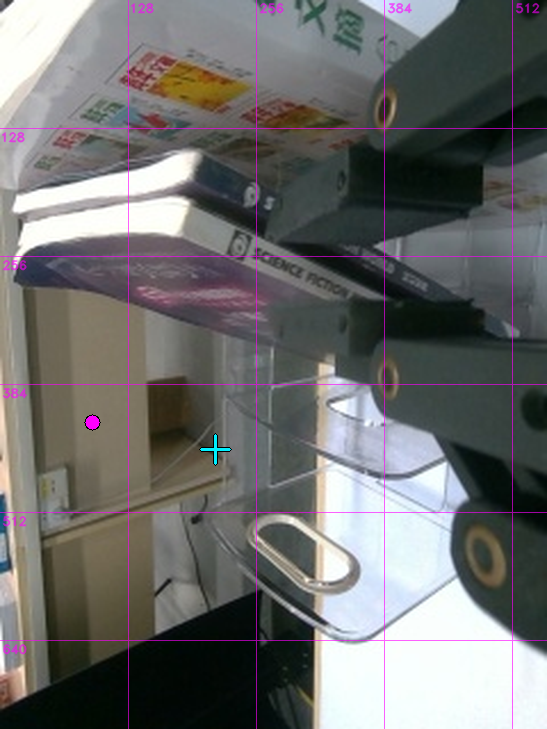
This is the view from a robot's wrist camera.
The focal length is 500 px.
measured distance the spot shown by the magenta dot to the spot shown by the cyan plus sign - 56 centimetres
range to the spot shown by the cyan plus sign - 192 centimetres
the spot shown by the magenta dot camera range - 148 centimetres
